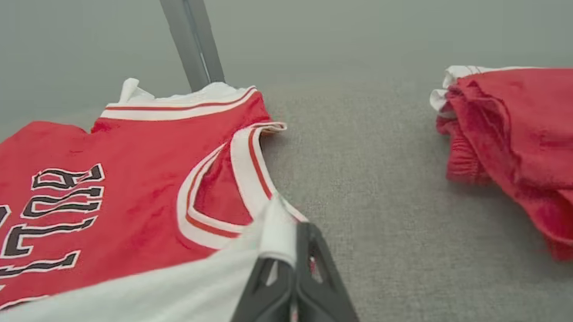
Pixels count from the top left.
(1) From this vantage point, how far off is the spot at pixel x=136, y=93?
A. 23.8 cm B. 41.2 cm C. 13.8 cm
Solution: B
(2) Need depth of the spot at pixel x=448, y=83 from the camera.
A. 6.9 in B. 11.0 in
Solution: B
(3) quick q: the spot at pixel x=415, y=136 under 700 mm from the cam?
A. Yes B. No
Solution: A
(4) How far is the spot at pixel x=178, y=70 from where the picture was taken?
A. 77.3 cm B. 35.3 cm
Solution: A
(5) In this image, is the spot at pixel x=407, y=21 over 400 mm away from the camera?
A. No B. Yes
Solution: B
